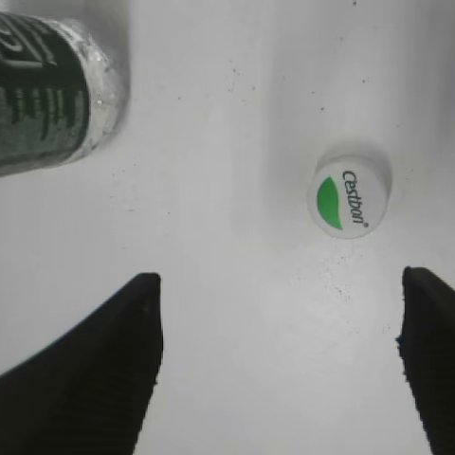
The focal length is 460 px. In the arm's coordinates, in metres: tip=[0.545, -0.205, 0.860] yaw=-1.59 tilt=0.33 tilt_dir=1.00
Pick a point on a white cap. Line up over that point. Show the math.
White cap: at (348, 194)
Where the gripper would land: (324, 236)
Error right in the image ≈ 0.009 m
Error up in the image ≈ 0.017 m
Image right, in the arm's axes = (cos(yaw), sin(yaw)) = (cos(-1.59), sin(-1.59)) = (-0.019, -1.000)
Image up, in the arm's axes = (-sin(yaw), cos(yaw)) = (1.000, -0.019)
Move = error right · image right + error up · image up = 0.009 · (-0.019, -1.000) + 0.017 · (1.000, -0.019) = (0.017, -0.009) m
Target = tip + move = (0.545, -0.205) + (0.017, -0.009) = (0.562, -0.214) m
Distance to move = √(0.017² + (-0.009)²) = 0.019 m
Lined up already (within 0.02 m)? 0.019 < 0.02, so yes
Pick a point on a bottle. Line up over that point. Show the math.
Bottle: at (53, 92)
Where the gripper would land: (324, 236)
Error right in the image ≈ -0.087 m
Error up in the image ≈ 0.053 m
Image right, in the arm's axes = (cos(yaw), sin(yaw)) = (cos(-1.59), sin(-1.59)) = (-0.019, -1.000)
Image up, in the arm's axes = (-sin(yaw), cos(yaw)) = (1.000, -0.019)
Move = error right · image right + error up · image up = -0.087 · (-0.019, -1.000) + 0.053 · (1.000, -0.019) = (0.055, 0.086) m
Target = tip + move = (0.545, -0.205) + (0.055, 0.086) = (0.600, -0.119) m
Distance to move = √(0.055² + 0.086²) = 0.102 m
Lined up already (within 0.02 m)? 0.102 ≥ 0.02, so no
